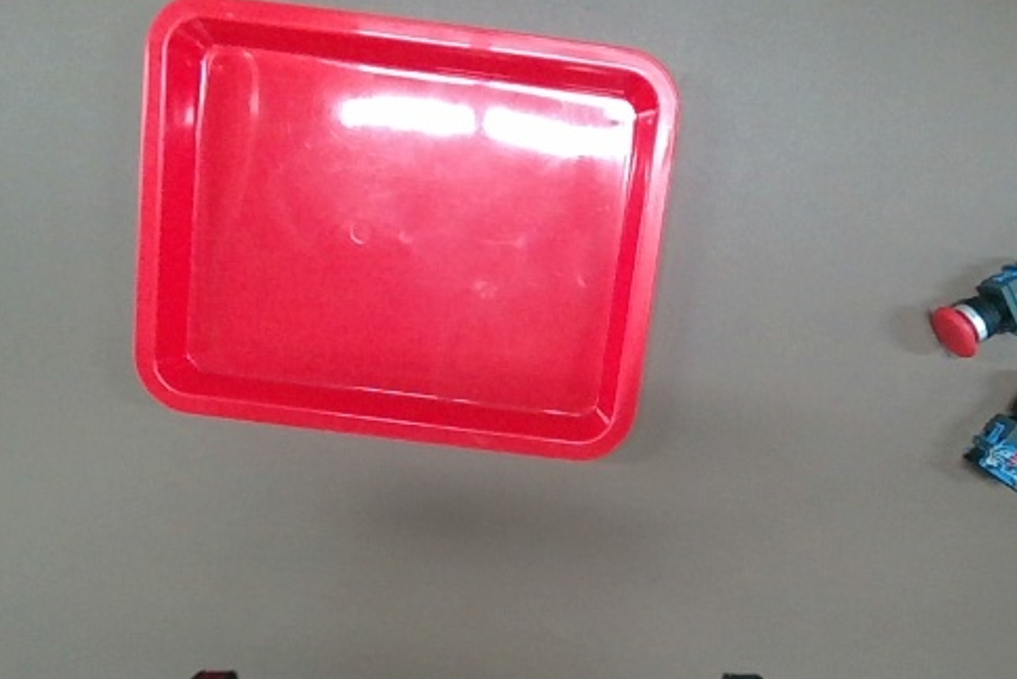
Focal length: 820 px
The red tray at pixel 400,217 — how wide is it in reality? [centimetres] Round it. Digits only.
33
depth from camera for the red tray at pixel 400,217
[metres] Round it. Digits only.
0.54
